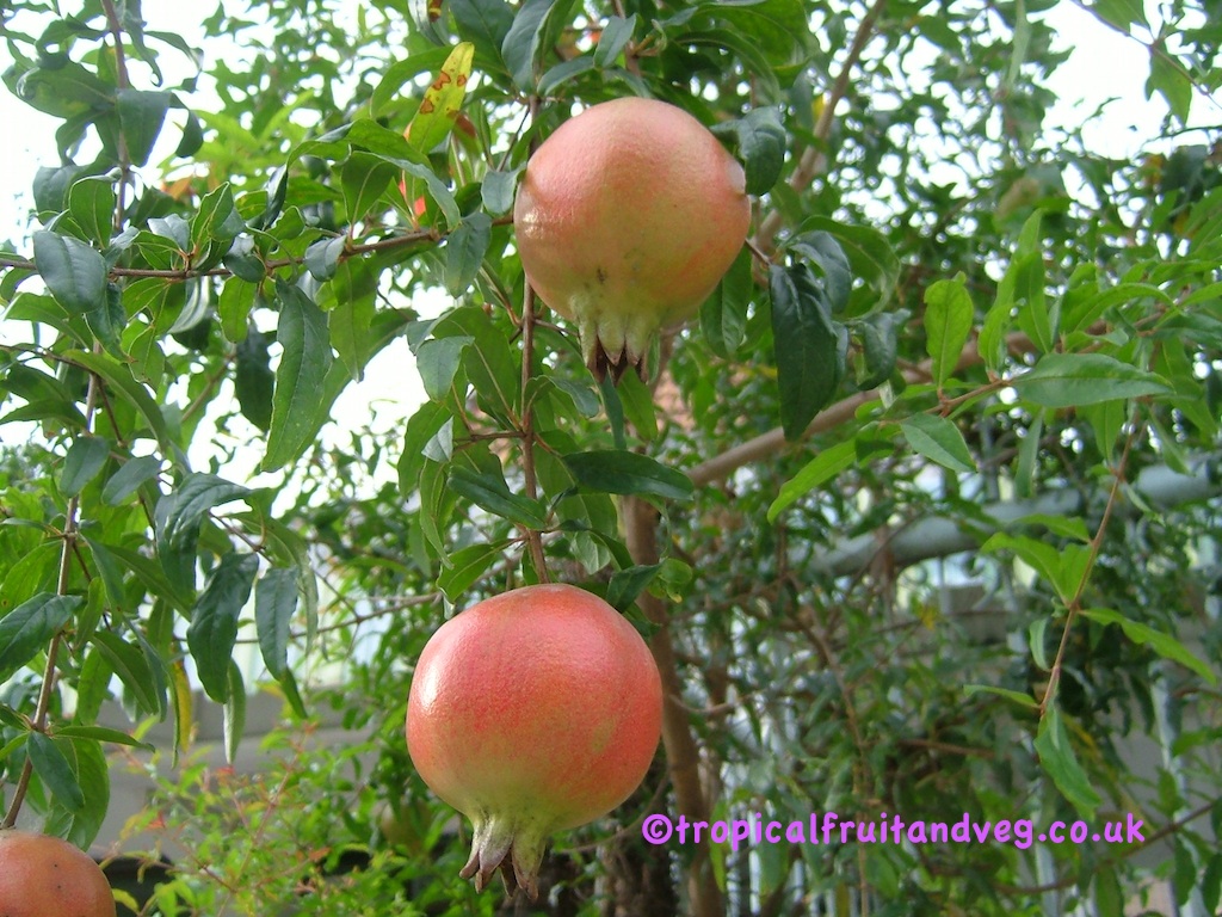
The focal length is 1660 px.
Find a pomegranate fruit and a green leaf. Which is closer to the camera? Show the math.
Pomegranate fruit: at (531, 721), depth ≈ 47.3 cm
Green leaf: at (297, 377), depth ≈ 54.6 cm
Depths: 47.3 < 54.6
Closer: pomegranate fruit
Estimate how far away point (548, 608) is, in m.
0.491
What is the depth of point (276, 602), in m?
0.606
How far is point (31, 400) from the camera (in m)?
0.648
